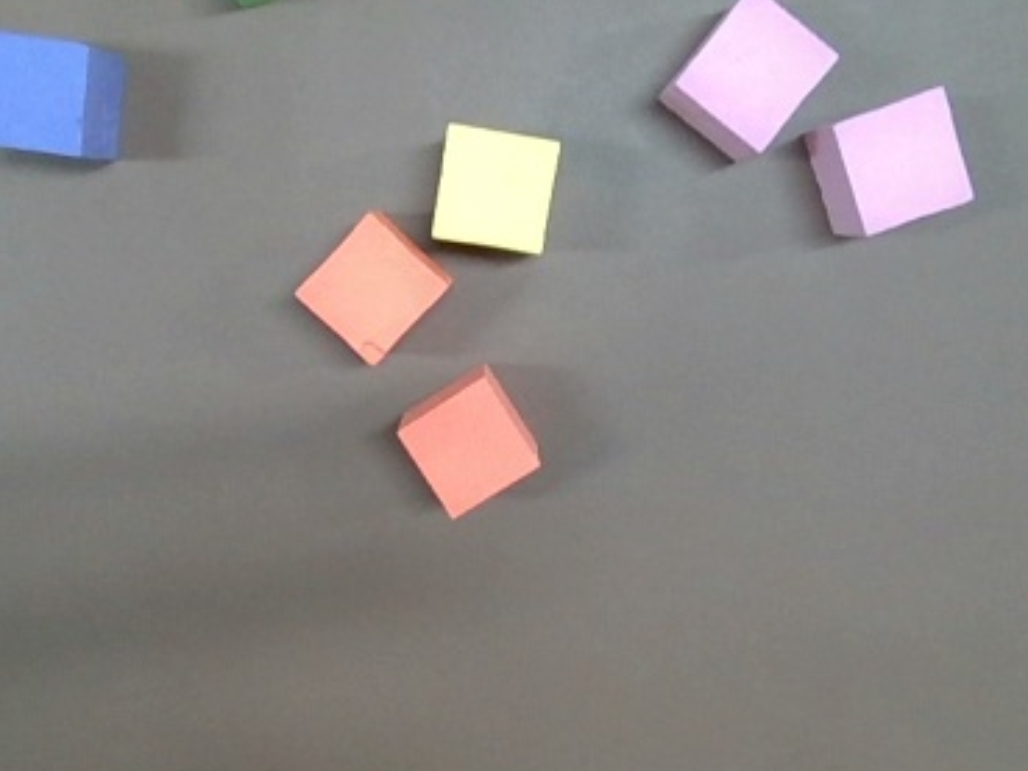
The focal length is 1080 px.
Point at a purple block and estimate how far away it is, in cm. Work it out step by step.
Pixel: (761, 62)
Edge pixels: (706, 42), (793, 113)
Span in pixels = sqrt((793 - 706)**2 + (113 - 42)**2) = 112 px
True span ~ 5.8 cm
Depth = focal length * true span / span in pixels = 1080 * 5.8 / 112 = 55.9 cm
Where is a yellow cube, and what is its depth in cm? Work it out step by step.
Pixel: (494, 190)
Edge pixels: (487, 245), (504, 132)
Span in pixels = sqrt((504 - 487)**2 + (245 - 132)**2) = 114 px
True span ~ 5.9 cm
Depth = focal length * true span / span in pixels = 1080 * 5.9 / 114 = 55.9 cm
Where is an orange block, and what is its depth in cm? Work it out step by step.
Pixel: (463, 438)
Edge pixels: (439, 394), (499, 491)
Span in pixels = sqrt((499 - 439)**2 + (491 - 394)**2) = 114 px
True span ~ 6.4 cm
Depth = focal length * true span / span in pixels = 1080 * 6.4 / 114 = 60.6 cm
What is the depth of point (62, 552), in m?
0.69
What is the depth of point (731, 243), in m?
0.63
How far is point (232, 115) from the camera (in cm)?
63.3
